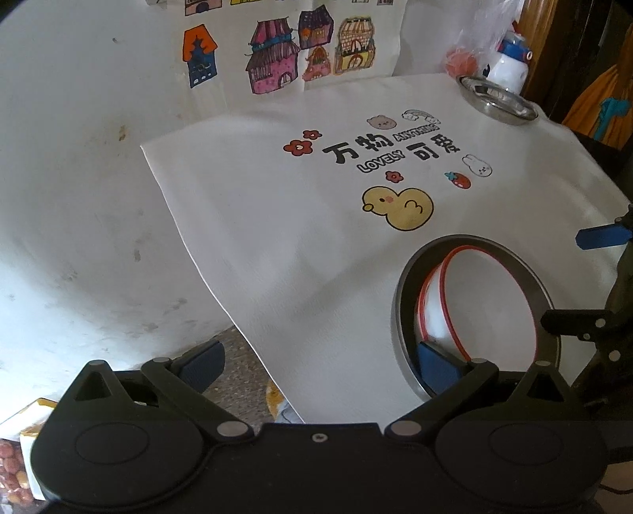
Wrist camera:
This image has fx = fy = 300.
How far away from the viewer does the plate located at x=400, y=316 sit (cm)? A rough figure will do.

Roughly 15 centimeters

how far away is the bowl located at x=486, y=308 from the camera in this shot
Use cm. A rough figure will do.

Roughly 16 centimeters

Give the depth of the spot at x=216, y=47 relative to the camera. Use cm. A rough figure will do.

Roughly 26 centimeters

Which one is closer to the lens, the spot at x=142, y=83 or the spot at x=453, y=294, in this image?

The spot at x=453, y=294

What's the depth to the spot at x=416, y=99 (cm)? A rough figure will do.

Roughly 40 centimeters

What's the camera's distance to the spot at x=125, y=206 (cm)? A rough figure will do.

Roughly 36 centimeters

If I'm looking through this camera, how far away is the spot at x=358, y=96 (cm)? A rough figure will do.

Roughly 39 centimeters

